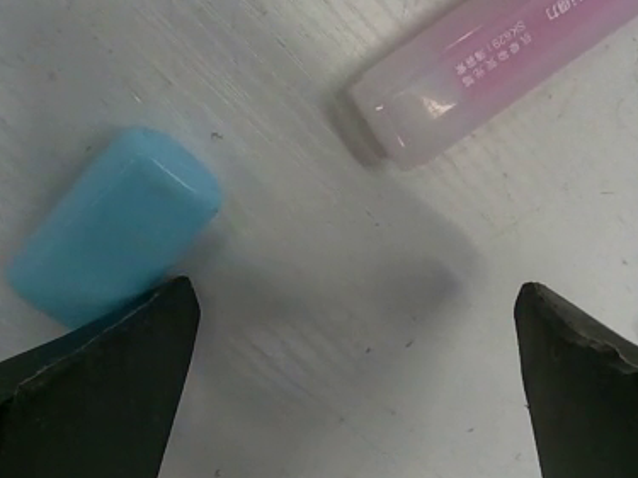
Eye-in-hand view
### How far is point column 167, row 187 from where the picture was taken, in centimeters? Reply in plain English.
The camera sees point column 167, row 187 at a depth of 13.3 centimeters.

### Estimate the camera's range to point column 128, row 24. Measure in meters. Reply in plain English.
The depth of point column 128, row 24 is 0.131 meters.

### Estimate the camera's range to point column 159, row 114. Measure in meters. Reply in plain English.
Relative to the camera, point column 159, row 114 sits at a depth of 0.138 meters.

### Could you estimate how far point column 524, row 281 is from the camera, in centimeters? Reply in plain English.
Point column 524, row 281 appears at a camera distance of 16.6 centimeters.

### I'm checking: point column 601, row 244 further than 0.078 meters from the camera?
Yes

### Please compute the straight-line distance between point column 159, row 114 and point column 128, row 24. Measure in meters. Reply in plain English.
The vector from point column 159, row 114 to point column 128, row 24 has a length of 0.018 meters.

